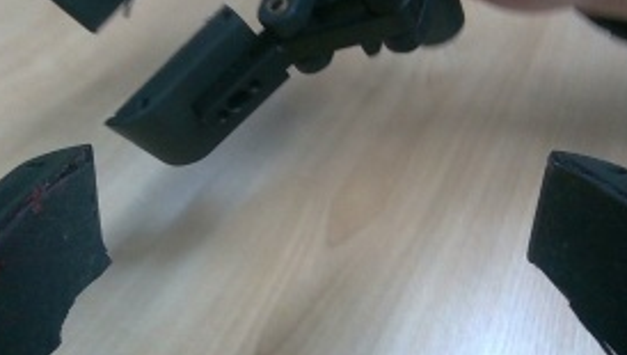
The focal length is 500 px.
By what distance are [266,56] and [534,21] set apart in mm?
306

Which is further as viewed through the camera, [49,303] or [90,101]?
[90,101]

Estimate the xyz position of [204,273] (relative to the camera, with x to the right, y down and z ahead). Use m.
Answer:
(-0.046, 0.040, 0.207)

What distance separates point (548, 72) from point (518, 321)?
0.581 feet

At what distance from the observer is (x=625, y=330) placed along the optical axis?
0.078 metres

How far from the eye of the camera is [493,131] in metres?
0.285

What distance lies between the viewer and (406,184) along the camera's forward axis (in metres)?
0.252

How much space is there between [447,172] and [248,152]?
0.102m

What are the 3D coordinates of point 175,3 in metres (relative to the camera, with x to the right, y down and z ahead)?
(-0.090, -0.113, 0.311)

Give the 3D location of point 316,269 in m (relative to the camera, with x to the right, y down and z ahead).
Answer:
(0.001, 0.039, 0.217)

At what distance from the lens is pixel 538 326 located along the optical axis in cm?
21.8

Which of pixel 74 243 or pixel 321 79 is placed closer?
pixel 74 243

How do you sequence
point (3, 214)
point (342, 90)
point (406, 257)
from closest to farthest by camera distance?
point (3, 214)
point (406, 257)
point (342, 90)

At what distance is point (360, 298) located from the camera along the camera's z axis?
212mm

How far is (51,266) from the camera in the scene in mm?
74

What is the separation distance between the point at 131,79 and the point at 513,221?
0.693ft

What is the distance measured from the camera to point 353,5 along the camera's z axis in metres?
0.109

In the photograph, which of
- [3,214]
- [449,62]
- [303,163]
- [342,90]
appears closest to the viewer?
[3,214]

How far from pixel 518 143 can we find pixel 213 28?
0.219 m

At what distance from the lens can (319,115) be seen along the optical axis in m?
0.271

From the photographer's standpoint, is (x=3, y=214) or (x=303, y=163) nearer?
(x=3, y=214)

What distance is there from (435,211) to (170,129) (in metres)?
0.163

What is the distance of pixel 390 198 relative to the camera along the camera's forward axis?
0.246 meters
